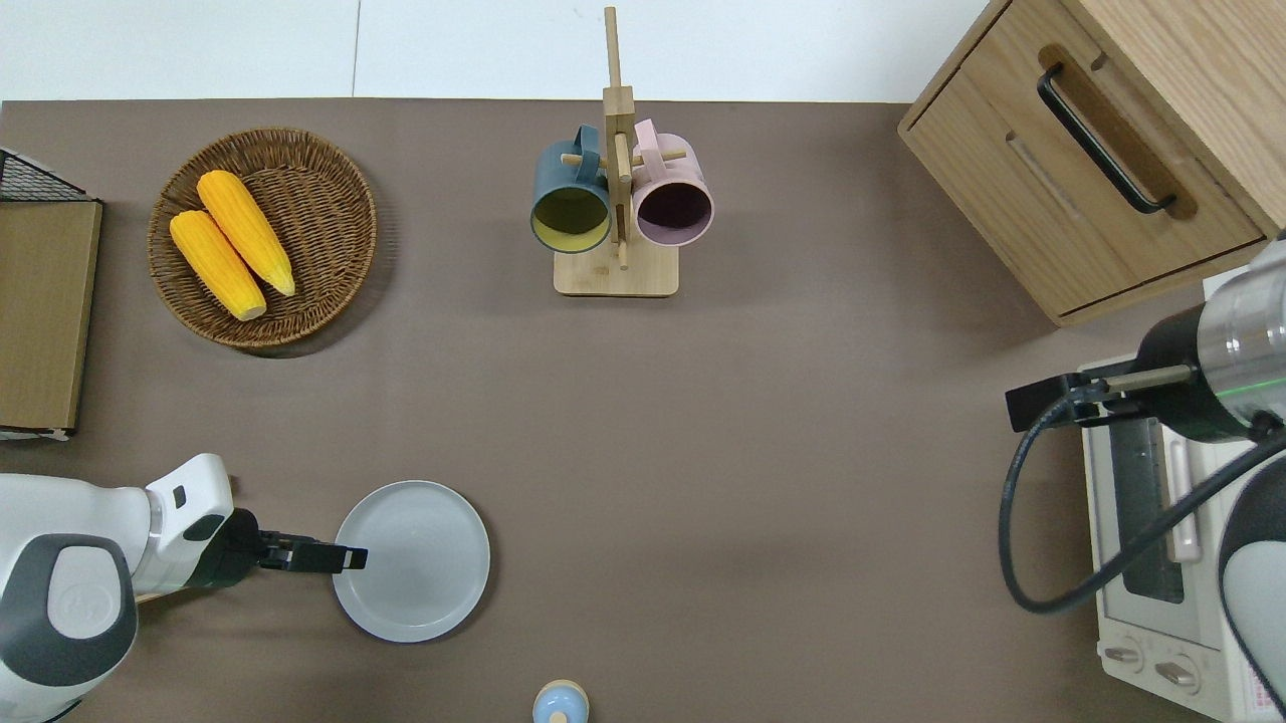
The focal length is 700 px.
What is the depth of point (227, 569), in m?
0.635
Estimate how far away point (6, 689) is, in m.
0.456
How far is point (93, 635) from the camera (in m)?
0.486
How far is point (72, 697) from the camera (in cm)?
49.2
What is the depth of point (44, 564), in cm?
48.5
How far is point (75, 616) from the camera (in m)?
0.483
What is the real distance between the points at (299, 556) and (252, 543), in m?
0.044
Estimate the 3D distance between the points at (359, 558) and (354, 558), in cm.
0.8
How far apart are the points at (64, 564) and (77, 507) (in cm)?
5.9
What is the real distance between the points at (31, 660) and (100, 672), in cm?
4.5
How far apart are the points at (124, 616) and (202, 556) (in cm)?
11.5
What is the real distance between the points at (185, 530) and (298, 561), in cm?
10.8
